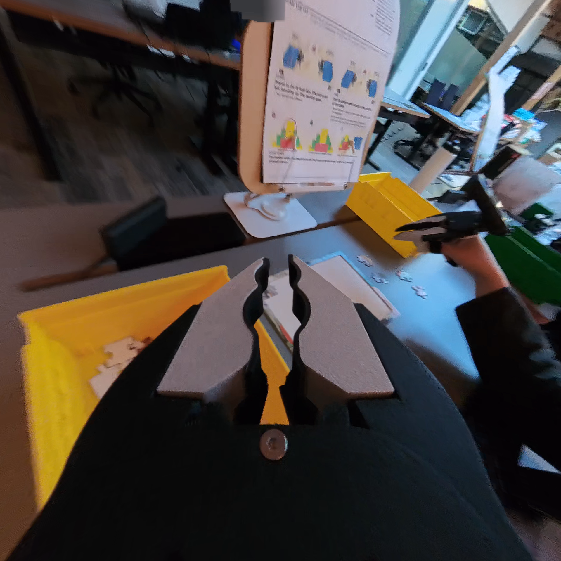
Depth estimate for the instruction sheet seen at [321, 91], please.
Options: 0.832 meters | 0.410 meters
0.410 meters
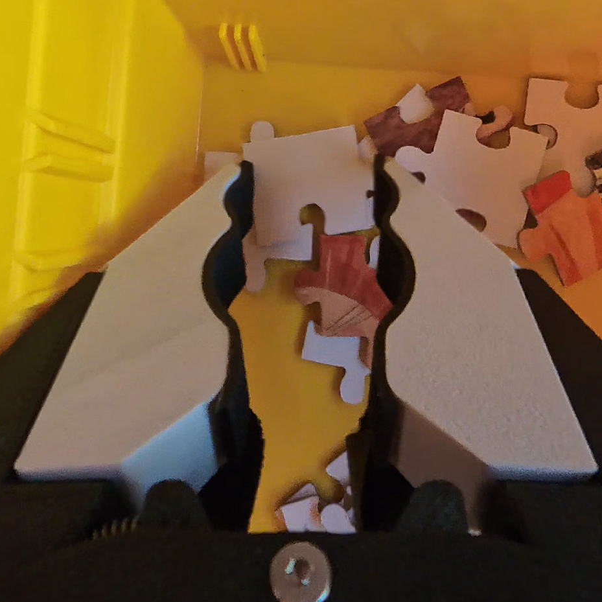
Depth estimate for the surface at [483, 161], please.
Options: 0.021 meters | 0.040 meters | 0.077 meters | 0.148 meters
0.148 meters
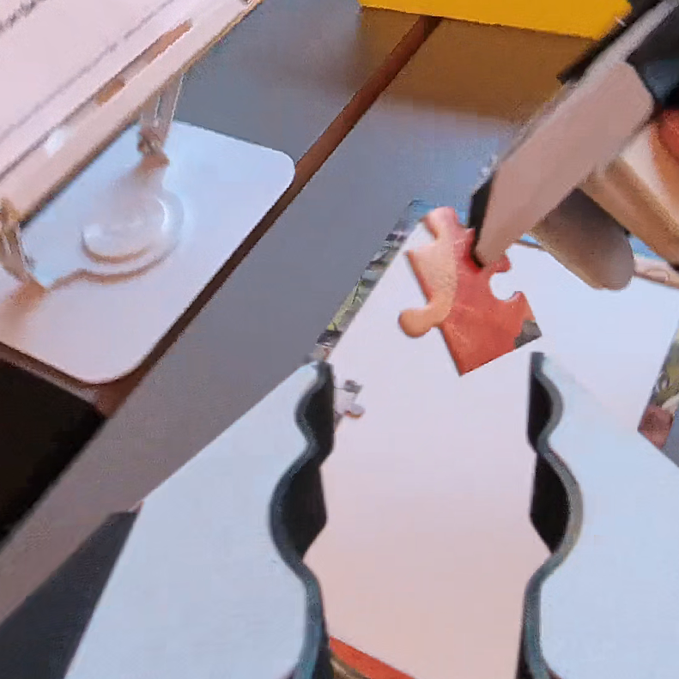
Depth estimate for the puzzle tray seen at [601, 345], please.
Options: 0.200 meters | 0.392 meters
0.392 meters
